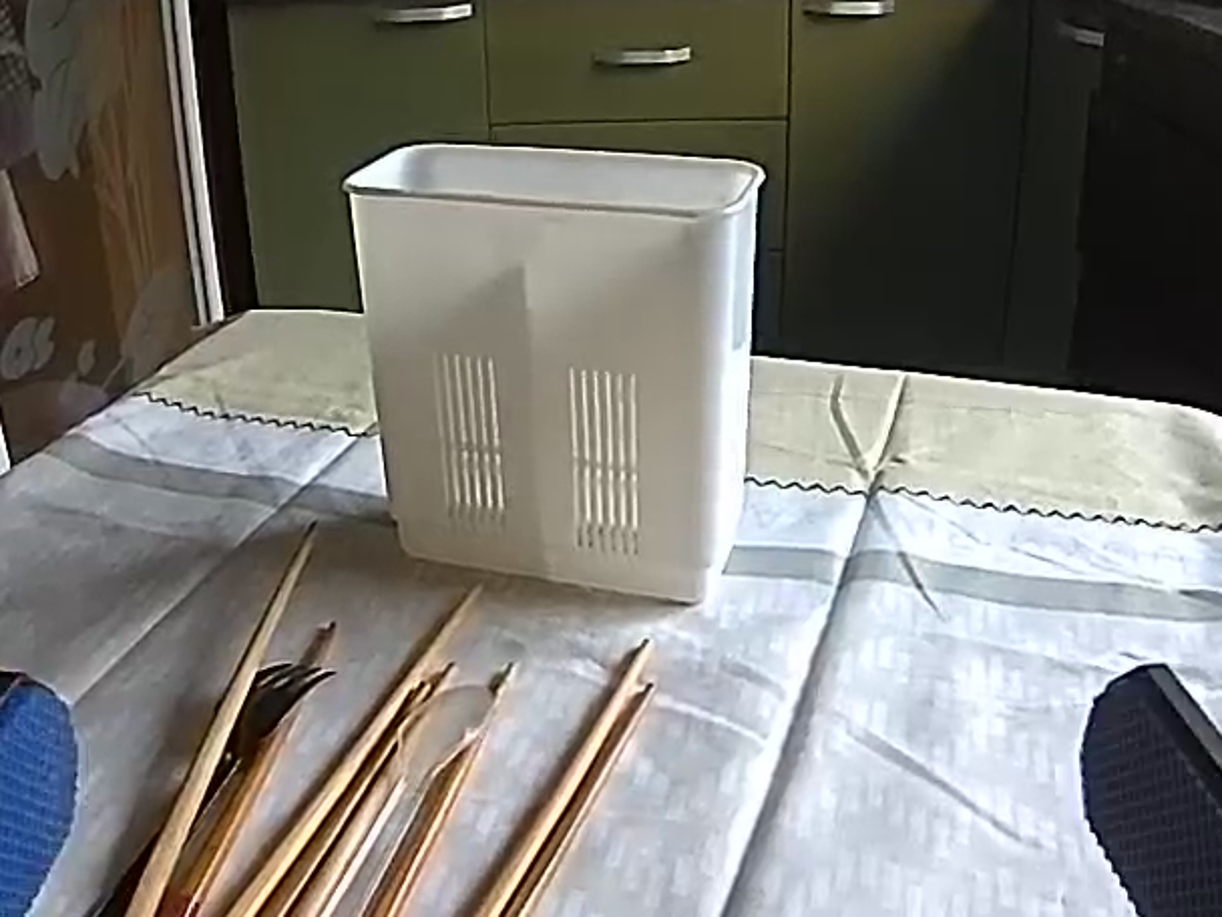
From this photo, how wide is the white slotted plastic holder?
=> 5.5 inches.
